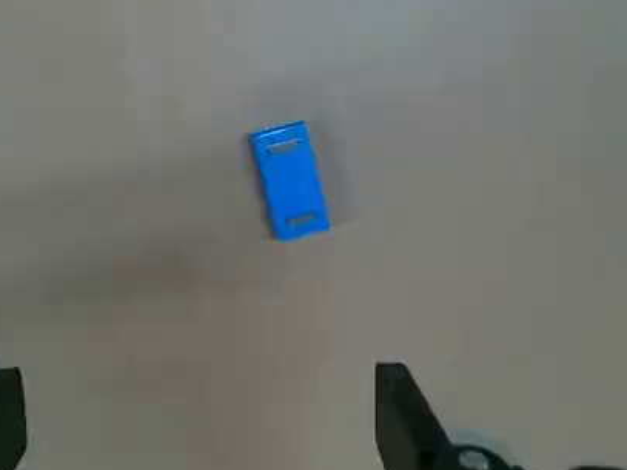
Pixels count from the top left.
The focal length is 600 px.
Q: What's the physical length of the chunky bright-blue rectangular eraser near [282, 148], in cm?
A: 10.7 cm.
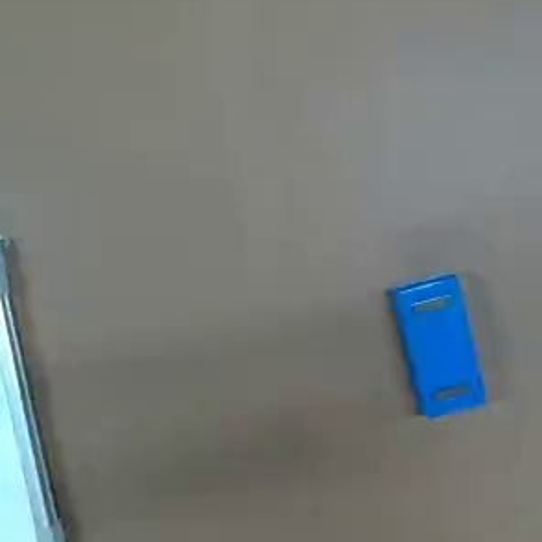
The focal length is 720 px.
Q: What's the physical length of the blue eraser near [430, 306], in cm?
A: 10.8 cm.
